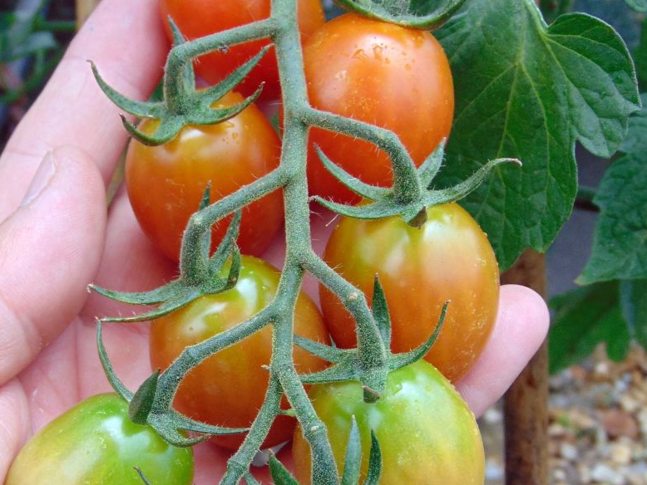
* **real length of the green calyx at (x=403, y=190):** 4 cm
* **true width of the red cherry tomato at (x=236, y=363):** 3 cm
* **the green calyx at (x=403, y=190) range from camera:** 24 cm
